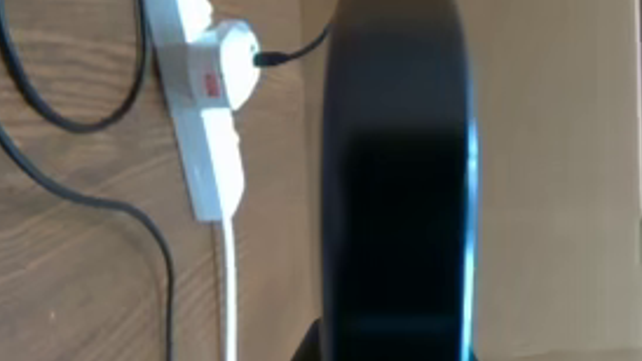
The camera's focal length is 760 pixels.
<question>Please tell me whether point (x=289, y=132) or point (x=190, y=12) is farther from the camera.</question>
<answer>point (x=289, y=132)</answer>
<question>Estimate depth: point (x=73, y=343).</question>
<answer>about 42.3 cm</answer>
<question>Distance of point (x=240, y=8) from the lens?</question>
<answer>about 70.5 cm</answer>
<question>Give me the range from the camera to point (x=76, y=36).</question>
<answer>about 42.0 cm</answer>
<question>Which is nearer in depth, point (x=586, y=59) or point (x=76, y=113)?</question>
<answer>point (x=76, y=113)</answer>
